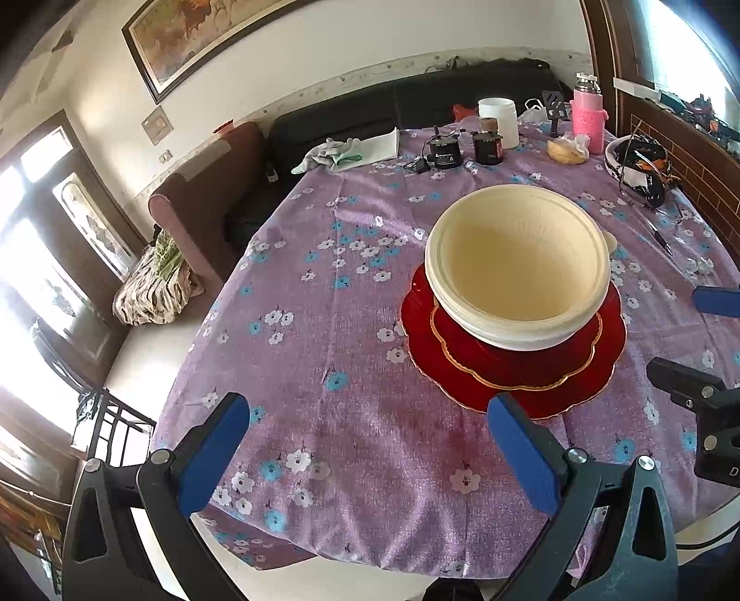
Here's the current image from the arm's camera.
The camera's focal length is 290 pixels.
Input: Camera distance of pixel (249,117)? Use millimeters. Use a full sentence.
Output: Looking through the camera, pixel (249,117) is about 1560 millimeters away.
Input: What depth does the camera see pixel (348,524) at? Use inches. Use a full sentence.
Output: The range from the camera to pixel (348,524) is 7 inches.
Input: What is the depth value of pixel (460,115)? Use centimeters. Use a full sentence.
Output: Looking through the camera, pixel (460,115) is about 96 centimeters away.
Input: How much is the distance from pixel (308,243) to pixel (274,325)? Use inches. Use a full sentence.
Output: The estimated distance from pixel (274,325) to pixel (308,243) is 7 inches.
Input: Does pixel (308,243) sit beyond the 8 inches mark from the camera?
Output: Yes.
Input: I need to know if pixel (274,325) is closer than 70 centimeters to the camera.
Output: Yes.
